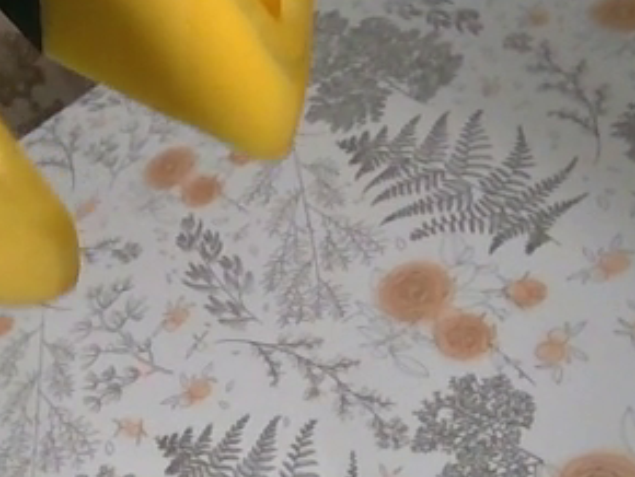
Quick sanity check: point x=125, y=12 more than 0.06 meters out from the camera? (Y/N)
Answer: Y
If I'm looking through this camera, how far away is point x=165, y=263 in m? Number only.
Answer: 0.549
From the camera's point of view, is point x=139, y=77 or point x=79, y=359 farther away?
Answer: point x=79, y=359
So is point x=331, y=204 further from the camera than 1 meter, would you say? (Y/N)
Answer: N
Checking: how far is point x=165, y=263 from point x=377, y=283 in m? Number only.
Answer: 0.143
How far from the camera would you say point x=377, y=283 is in m? Number only.
Answer: 0.493
